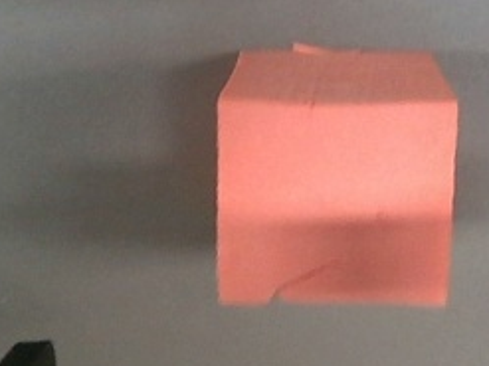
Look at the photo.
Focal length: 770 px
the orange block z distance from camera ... 19.3 centimetres
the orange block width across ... 6.0 centimetres
